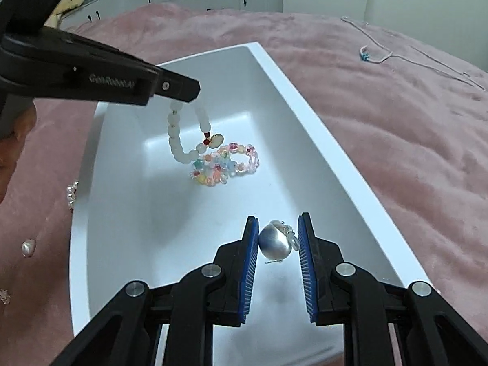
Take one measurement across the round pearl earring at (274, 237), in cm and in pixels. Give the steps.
Actual size ≈ 1.8 cm
Endpoints: (265, 225), (288, 256)
Size in pixels = √((288 − 265)² + (256 − 225)²) = 39 px
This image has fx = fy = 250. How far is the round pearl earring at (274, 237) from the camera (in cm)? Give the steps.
Depth = focal length × actual size / size in pixels = 250 × 1.8 / 39 = 11.5 cm
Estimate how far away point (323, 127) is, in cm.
16.9
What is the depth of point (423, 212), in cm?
21.9
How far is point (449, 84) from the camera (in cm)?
38.9
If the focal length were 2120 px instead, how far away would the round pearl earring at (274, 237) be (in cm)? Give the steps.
Depth = focal length × actual size / size in pixels = 2120 × 1.8 / 39 = 97.8 cm
